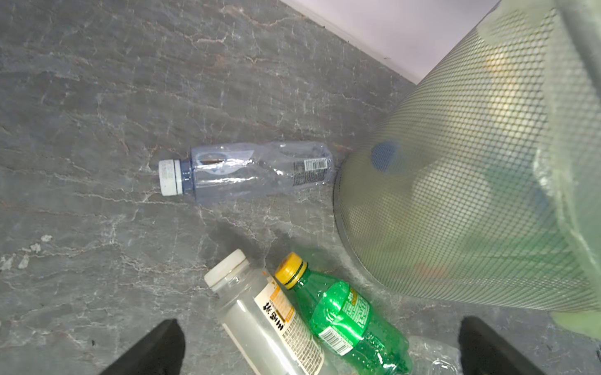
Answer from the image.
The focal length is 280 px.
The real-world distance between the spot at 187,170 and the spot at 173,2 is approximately 24 centimetres.
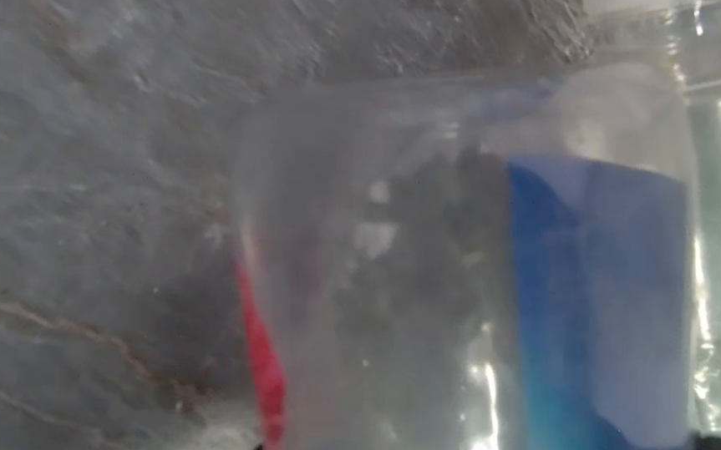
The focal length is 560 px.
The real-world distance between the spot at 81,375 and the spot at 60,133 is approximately 4 centimetres.
